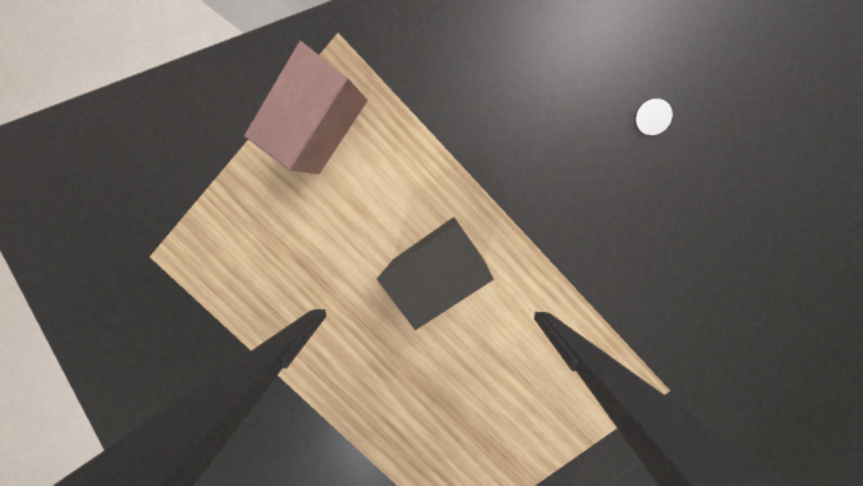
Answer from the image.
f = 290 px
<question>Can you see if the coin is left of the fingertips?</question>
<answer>No</answer>
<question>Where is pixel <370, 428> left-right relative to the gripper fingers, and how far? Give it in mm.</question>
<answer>48 millimeters to the left</answer>
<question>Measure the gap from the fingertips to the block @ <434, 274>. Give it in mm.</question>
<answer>30 millimeters</answer>
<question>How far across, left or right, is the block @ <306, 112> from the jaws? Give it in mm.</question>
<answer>65 millimeters to the left</answer>
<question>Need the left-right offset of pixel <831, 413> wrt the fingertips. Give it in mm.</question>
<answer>282 millimeters to the right</answer>
